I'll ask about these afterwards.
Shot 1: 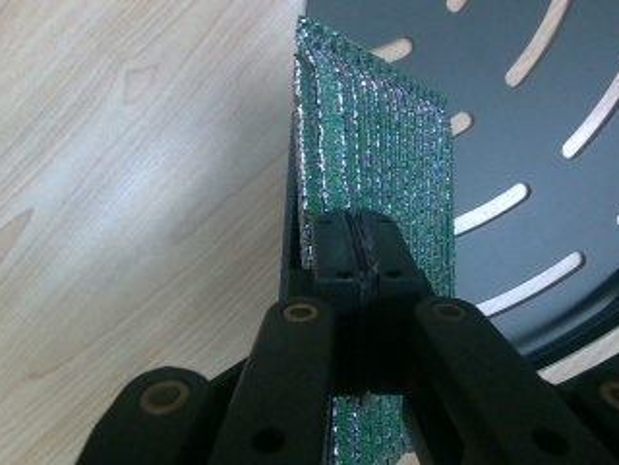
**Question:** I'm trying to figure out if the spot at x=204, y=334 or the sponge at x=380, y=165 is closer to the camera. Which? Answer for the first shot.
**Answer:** the sponge at x=380, y=165

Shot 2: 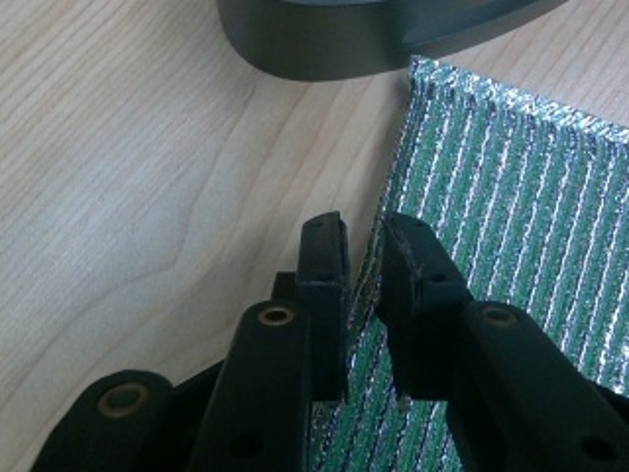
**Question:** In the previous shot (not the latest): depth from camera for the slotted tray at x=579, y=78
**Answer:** 7.1 inches

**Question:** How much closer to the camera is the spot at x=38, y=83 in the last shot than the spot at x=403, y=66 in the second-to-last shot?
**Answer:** 1.8 inches

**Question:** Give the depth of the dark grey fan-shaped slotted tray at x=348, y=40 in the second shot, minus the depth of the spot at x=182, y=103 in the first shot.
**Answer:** -2.6 inches

